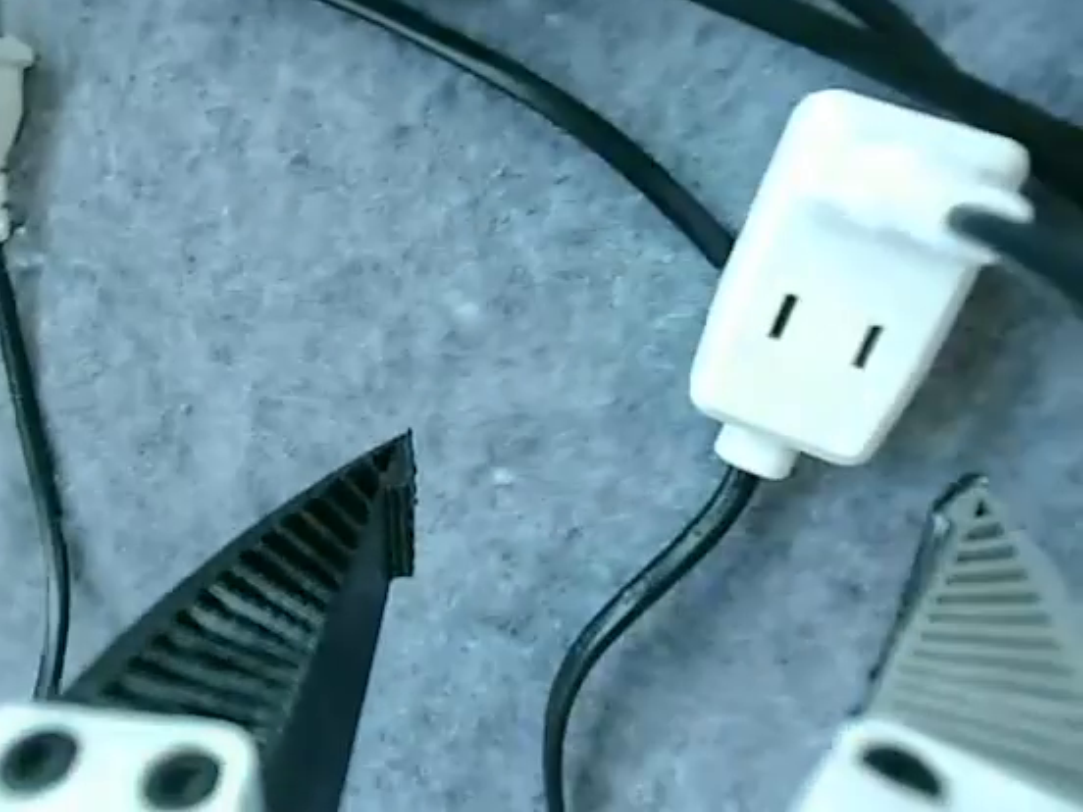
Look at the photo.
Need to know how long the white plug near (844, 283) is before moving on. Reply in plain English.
I'd say 2.1 inches.

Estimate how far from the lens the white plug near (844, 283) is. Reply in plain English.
Maybe 4.7 inches.

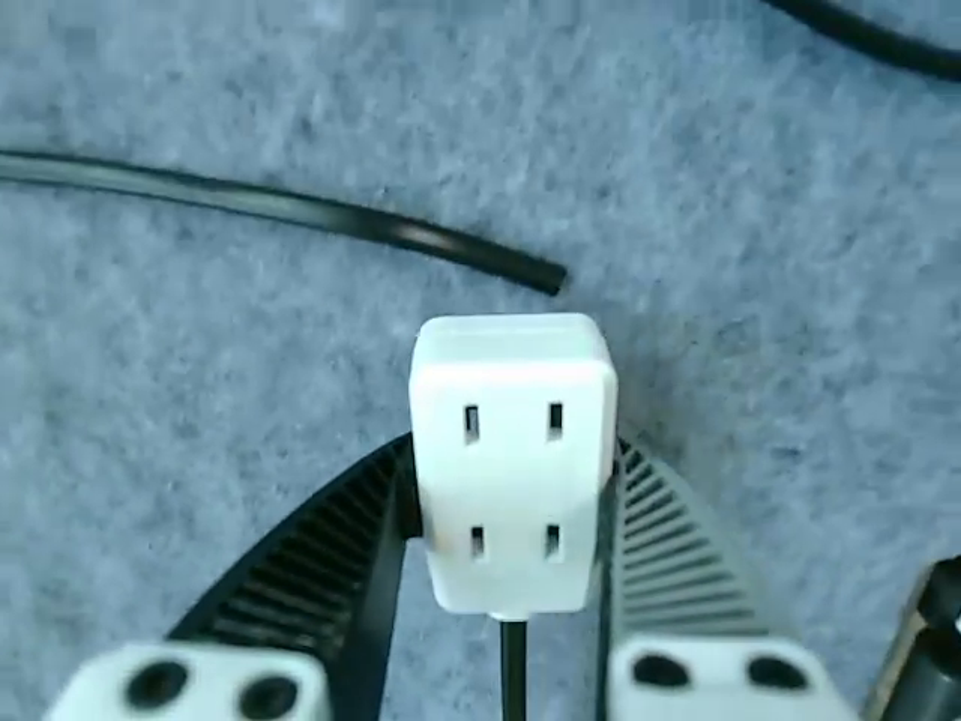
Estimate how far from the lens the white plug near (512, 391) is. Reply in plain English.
Maybe 4.0 inches.

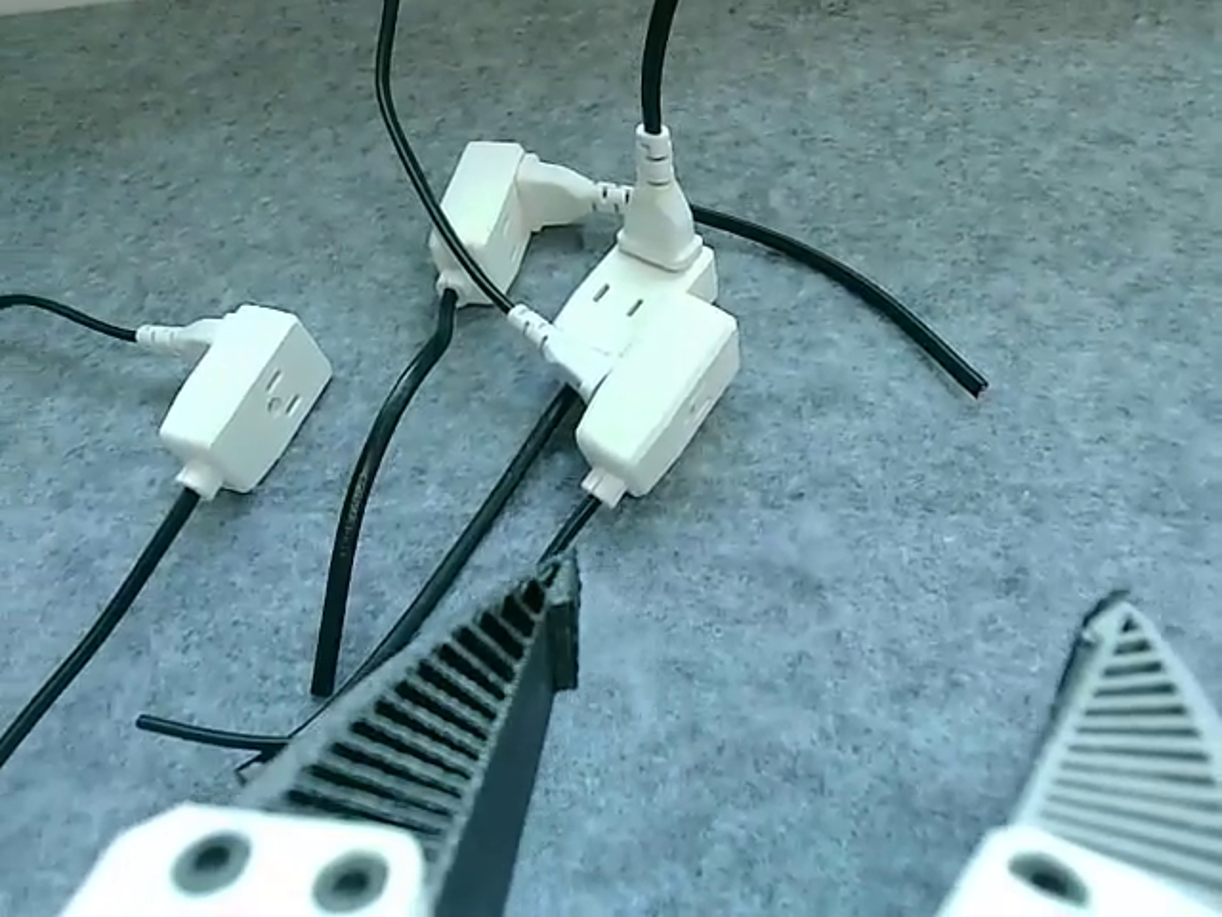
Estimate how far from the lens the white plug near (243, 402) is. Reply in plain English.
Maybe 9.2 inches.

